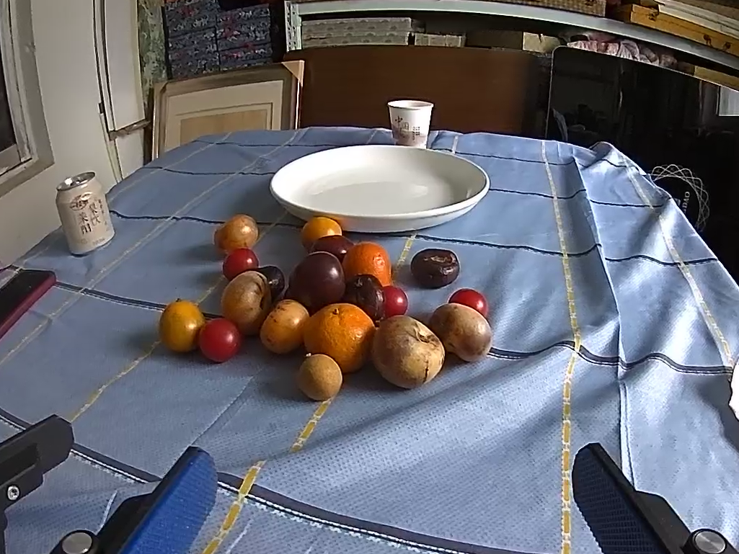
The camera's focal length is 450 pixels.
For the blemished yellow fruit at (179, 323) to get to the tan round fruit at (407, 355), it must be dragged across the image to the right.
To place the tan round fruit at (407, 355) at the can at (83, 209), the robot would have to move it horizontally to the left in the image.
Relative to the white oval dish at (375, 189), the can at (83, 209) is on the left in the image.
Pushing the white oval dish at (375, 189) to the tan round fruit at (407, 355) moves it, in depth from the camera, closer
depth from camera, the can at (83, 209) vs the tan round fruit at (407, 355): farther
